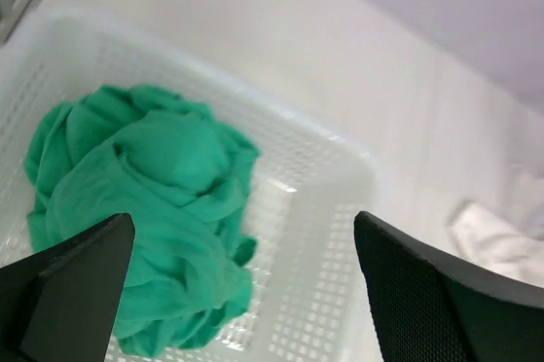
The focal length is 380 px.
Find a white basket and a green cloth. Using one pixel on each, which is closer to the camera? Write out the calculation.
White basket: at (281, 356), depth ≈ 36.5 cm
Green cloth: at (147, 153), depth ≈ 26.7 cm
Depths: 26.7 < 36.5
Closer to the camera: green cloth
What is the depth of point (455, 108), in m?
0.57
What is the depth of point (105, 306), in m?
0.12
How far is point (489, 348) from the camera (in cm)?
6.6
